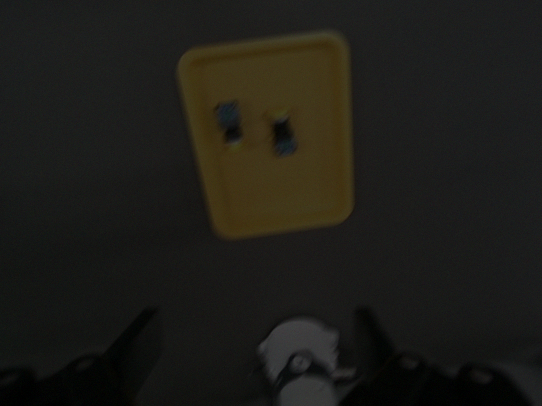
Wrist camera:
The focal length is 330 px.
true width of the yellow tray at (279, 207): 26.4 centimeters
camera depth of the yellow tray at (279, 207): 63.3 centimeters
